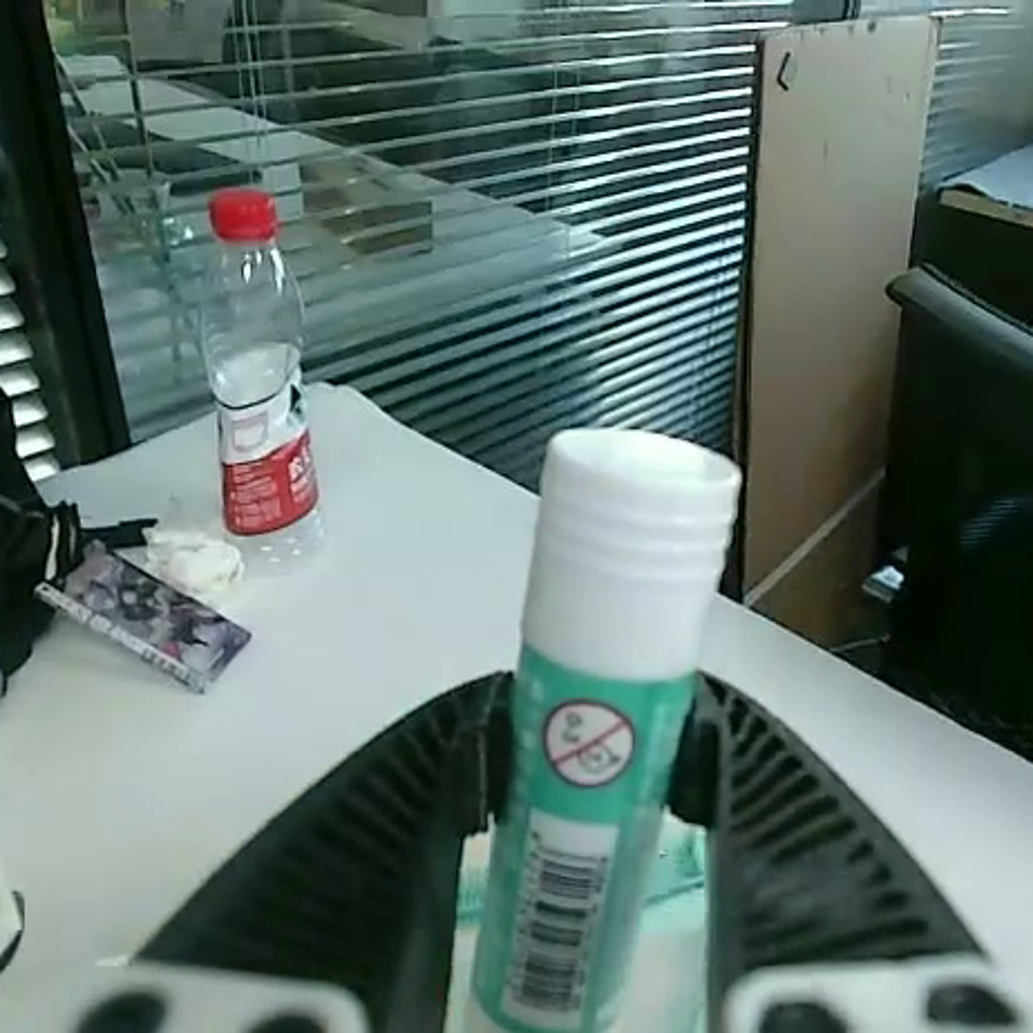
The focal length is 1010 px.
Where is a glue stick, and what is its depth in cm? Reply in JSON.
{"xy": [638, 504], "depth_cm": 11.5}
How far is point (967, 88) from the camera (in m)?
1.396
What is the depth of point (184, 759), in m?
0.489
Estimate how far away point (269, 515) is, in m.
0.579
